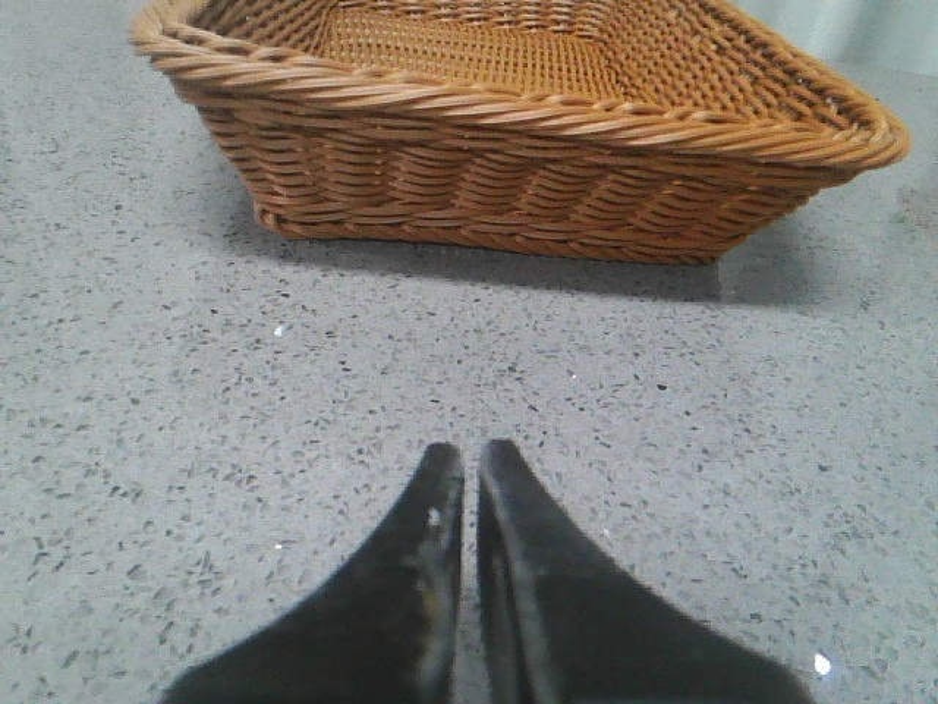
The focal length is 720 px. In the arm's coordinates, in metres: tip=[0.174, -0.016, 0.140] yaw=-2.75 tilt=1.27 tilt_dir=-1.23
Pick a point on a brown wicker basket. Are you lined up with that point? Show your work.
Brown wicker basket: at (650, 131)
Where the gripper would land if it went straight down: (430, 648)
Error right in the image ≈ 0.046 m
Error up in the image ≈ 0.120 m
Image right, in the arm's axes = (cos(yaw), sin(yaw)) = (cos(-2.75), sin(-2.75)) = (-0.924, -0.382)
Image up, in the arm's axes = (-sin(yaw), cos(yaw)) = (0.382, -0.924)
Move = error right × image right + error up × image up = 0.046 × (-0.924, -0.382) + 0.120 × (0.382, -0.924) = (0.003, -0.128) m
Target = tip + move = (0.174, -0.016) + (0.003, -0.128) = (0.177, -0.144) m
Distance to move = √(0.003² + (-0.128)²) = 0.128 m
Lined up (within 0.02 m)? 0.128 ≥ 0.02, so no
